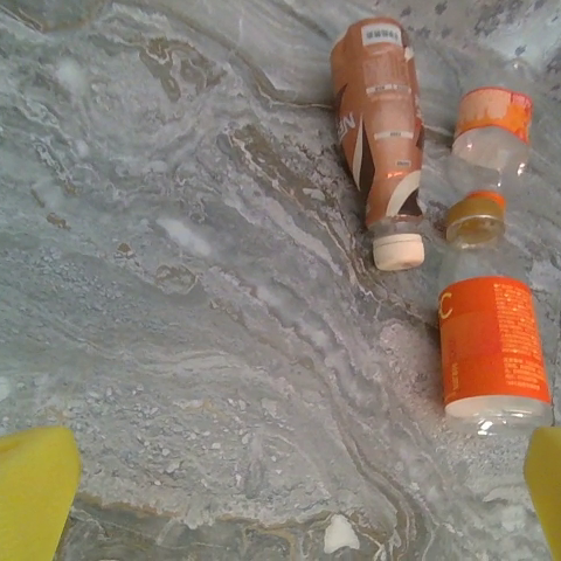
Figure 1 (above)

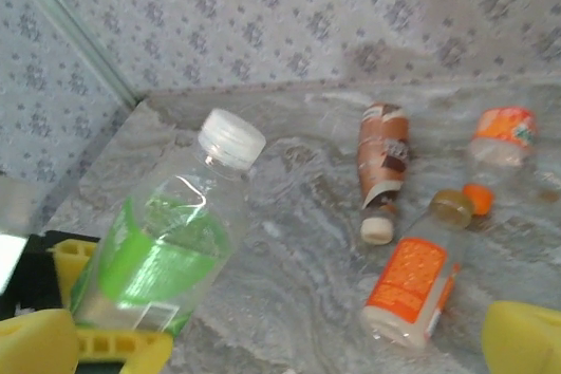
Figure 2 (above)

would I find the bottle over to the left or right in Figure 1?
Right
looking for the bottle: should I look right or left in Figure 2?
Left
